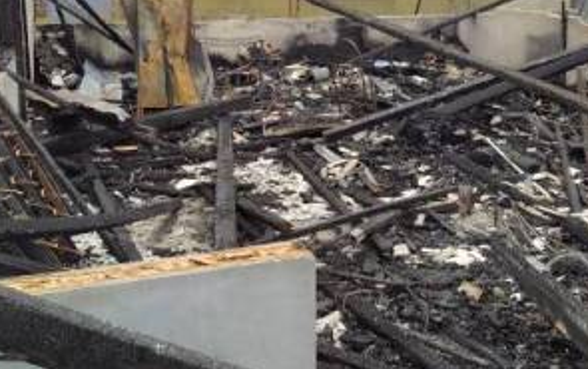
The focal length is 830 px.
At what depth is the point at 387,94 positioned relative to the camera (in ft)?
36.5

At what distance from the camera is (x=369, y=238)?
608cm

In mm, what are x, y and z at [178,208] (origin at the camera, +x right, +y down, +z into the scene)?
(-925, 187, 6722)

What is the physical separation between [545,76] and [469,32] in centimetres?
555

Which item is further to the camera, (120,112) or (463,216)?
(120,112)

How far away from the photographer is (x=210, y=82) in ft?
35.6

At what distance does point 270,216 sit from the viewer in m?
6.24

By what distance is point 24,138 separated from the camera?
5.40 metres

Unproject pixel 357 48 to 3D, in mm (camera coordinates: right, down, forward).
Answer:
(1071, -2270, 13723)

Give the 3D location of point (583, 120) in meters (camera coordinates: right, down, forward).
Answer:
(3.18, -0.70, 8.98)

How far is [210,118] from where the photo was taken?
9507mm

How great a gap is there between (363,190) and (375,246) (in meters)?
1.46

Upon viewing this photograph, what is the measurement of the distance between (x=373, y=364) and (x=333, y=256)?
155 centimetres

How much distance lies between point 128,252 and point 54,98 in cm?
310

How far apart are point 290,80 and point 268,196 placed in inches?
202

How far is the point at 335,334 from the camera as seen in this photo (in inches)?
183

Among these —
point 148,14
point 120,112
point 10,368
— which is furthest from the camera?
point 148,14

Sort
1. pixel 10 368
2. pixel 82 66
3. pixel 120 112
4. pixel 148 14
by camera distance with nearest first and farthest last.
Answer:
pixel 10 368 → pixel 120 112 → pixel 148 14 → pixel 82 66

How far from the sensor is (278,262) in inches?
131

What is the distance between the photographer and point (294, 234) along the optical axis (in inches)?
232

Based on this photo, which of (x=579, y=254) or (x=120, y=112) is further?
(x=120, y=112)

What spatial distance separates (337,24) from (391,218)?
8.16 metres

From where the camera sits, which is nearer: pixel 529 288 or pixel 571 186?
pixel 529 288
